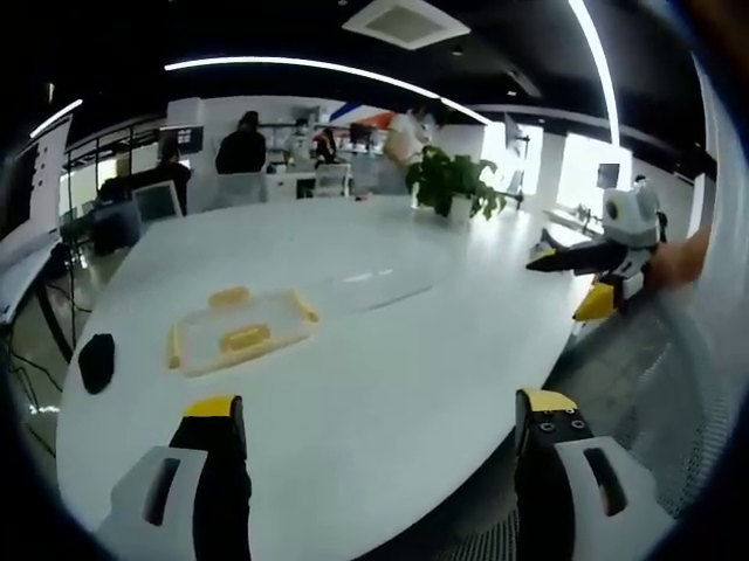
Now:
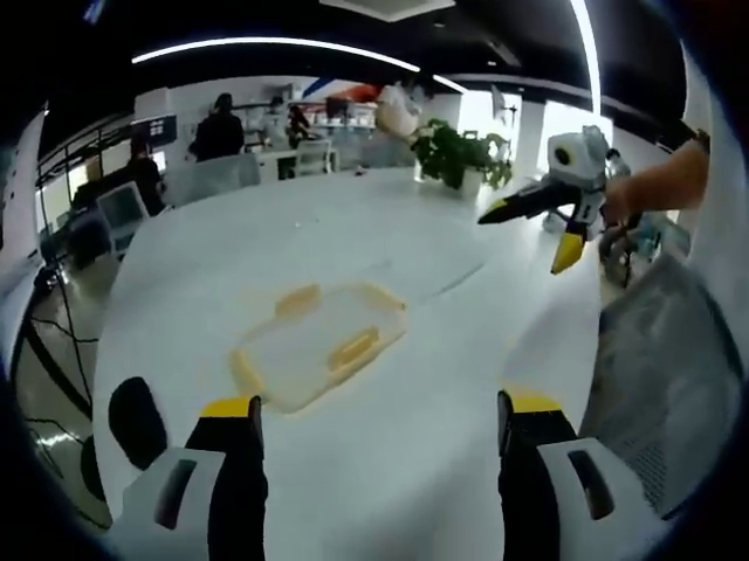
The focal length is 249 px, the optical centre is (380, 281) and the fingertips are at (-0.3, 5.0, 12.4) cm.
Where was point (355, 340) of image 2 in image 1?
[242, 331]
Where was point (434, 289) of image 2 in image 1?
[362, 305]
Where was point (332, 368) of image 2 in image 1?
[223, 351]
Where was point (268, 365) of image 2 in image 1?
[190, 343]
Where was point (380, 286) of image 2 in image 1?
[299, 296]
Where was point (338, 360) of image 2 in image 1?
[227, 345]
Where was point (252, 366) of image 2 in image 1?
[177, 342]
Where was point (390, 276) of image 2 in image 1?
[326, 290]
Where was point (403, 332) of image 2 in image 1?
[303, 337]
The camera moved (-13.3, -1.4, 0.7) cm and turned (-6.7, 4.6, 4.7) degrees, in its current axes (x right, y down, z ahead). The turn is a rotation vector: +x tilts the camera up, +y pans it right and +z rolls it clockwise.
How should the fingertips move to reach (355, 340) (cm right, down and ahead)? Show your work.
Match in image 1: (242, 331)
Lens distortion: too large to triangulate
Depth ≈ 21.3 cm
Right of the camera ≈ -2.2 cm
Down from the camera ≈ 5.2 cm
Offset = (right, down, depth) - fingertips = (-2.2, 5.2, 21.3) - (-0.3, 5.0, 12.4) = (-1.9, 0.2, 8.9) cm
Between the fingers? no
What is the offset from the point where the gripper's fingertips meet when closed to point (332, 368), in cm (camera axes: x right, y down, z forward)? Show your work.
Match in image 1: (223, 351)
Lens distortion: too large to triangulate
Depth ≈ 20.1 cm
Right of the camera ≈ -4.1 cm
Down from the camera ≈ 7.5 cm
Offset = (right, down, depth) - fingertips = (-4.1, 7.5, 20.1) - (-0.3, 5.0, 12.4) = (-3.8, 2.5, 7.7) cm
Between the fingers? no
